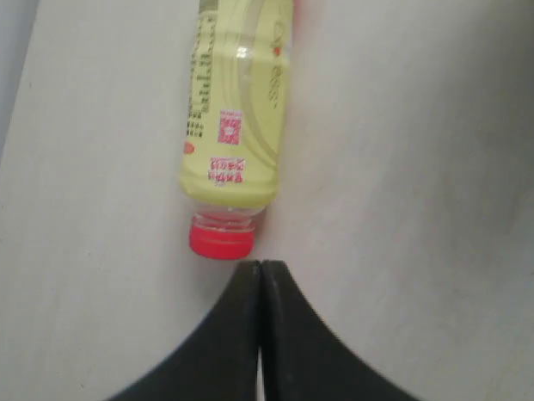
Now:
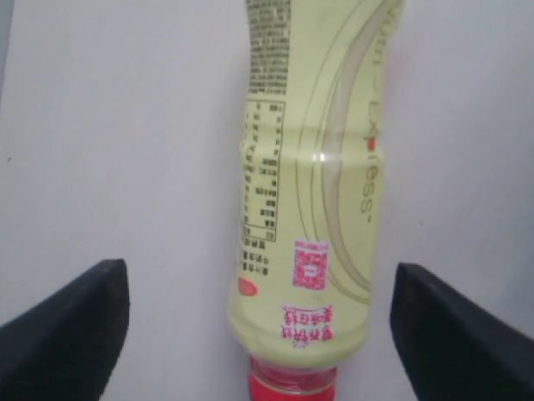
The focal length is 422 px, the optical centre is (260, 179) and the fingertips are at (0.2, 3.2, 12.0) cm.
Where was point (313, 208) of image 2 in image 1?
[232, 88]
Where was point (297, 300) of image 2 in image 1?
[219, 152]
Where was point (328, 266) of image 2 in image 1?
[242, 129]
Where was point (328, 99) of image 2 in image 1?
[244, 13]
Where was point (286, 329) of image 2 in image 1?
[211, 172]
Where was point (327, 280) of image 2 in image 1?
[240, 138]
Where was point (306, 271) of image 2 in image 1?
[226, 131]
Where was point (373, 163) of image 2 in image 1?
[278, 64]
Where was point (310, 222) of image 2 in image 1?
[230, 97]
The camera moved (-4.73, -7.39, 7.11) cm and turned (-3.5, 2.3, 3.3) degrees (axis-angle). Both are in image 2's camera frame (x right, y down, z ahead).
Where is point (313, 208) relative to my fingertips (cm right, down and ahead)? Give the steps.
Match in image 1: (232, 88)
Lens distortion: small
With the camera's turn undone = (232, 88) rotated by (3.5, -2.3, -3.3) degrees = (208, 63)
Parallax in y = 63 - 208 = -145 px
Pixels from centre = 63 - 179 = -116 px
Depth = (focal length × move down - pixels from centre × move ahead) / parallax = (422 × (-7.39) - (-116) × 7.11) / (-145) = (-3118.58 - (-824.76)) / (-145) = -2293.82 / (-145) = 15.8 cm
Right of the camera = (x - centre x) × depth / focal length = (313 - 260) × 15.8 / 422 = 2.0 cm
Down from the camera = (y - centre y) × depth / focal length = (208 - 179) × 15.8 / 422 = 1.1 cm
From the fingertips = (right, down, depth) - fingertips = (2.0, 1.1, 15.8) - (0.2, 3.2, 12.0) = (1.8, -2.1, 3.8) cm
Between the fingers? no
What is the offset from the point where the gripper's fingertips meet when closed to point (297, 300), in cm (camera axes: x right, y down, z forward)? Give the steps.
Match in image 1: (219, 152)
Lens distortion: small
With the camera's turn undone = (219, 152) rotated by (3.5, -2.3, -3.3) degrees = (199, 129)
Parallax in y = 129 - 300 = -171 px
Pixels from centre = 129 - 179 = -50 px
Depth = (focal length × move down - pixels from centre × move ahead) / parallax = (422 × (-7.39) - (-50) × 7.11) / (-171) = (-3118.58 - (-355.5)) / (-171) = -2763.08 / (-171) = 16.2 cm
Right of the camera = (x - centre x) × depth / focal length = (297 - 260) × 16.2 / 422 = 1.4 cm
Down from the camera = (y - centre y) × depth / focal length = (300 - 179) × 16.2 / 422 = 4.6 cm
From the fingertips = (right, down, depth) - fingertips = (1.4, 4.6, 16.2) - (0.2, 3.2, 12.0) = (1.2, 1.4, 4.2) cm
Between the fingers? no
